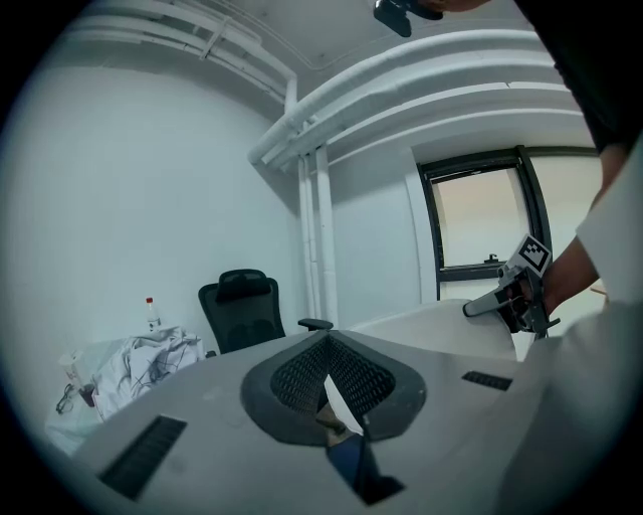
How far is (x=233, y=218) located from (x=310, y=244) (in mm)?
579

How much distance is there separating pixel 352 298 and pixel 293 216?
3.005 ft

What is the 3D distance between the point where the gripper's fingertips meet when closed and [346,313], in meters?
1.14

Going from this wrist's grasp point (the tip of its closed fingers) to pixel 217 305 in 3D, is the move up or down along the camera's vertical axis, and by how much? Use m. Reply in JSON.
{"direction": "down", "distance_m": 0.224}

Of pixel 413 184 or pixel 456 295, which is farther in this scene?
pixel 456 295

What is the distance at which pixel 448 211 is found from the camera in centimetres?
96.1

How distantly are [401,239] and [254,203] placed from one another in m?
1.10

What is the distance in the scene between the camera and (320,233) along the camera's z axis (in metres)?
1.03

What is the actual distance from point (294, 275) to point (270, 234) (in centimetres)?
42.4

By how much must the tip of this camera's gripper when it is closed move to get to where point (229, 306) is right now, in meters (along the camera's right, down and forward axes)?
(-0.561, 0.239, 0.679)

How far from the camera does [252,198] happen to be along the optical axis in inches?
42.66

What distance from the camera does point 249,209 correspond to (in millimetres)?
1060

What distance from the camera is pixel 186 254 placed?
695 millimetres

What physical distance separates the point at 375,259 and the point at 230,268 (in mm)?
978

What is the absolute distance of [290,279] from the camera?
133.0 centimetres

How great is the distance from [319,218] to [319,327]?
0.69 m

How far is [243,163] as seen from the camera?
1021 millimetres

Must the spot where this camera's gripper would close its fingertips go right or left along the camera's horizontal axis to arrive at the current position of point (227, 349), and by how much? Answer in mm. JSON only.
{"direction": "left", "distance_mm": 545}

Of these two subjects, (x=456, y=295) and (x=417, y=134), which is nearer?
(x=417, y=134)

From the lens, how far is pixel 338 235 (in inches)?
47.00

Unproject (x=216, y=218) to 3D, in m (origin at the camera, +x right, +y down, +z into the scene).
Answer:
(-0.697, -0.247, 0.855)

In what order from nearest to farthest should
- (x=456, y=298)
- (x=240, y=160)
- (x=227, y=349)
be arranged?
1. (x=227, y=349)
2. (x=456, y=298)
3. (x=240, y=160)

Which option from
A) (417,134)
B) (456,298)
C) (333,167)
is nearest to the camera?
(417,134)

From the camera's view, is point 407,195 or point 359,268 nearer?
point 407,195

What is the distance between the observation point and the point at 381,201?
97.8 cm

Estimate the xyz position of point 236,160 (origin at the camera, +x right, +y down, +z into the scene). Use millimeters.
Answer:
(-675, -748, 970)

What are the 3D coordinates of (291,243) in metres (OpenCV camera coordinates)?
(-0.294, -0.118, 1.380)
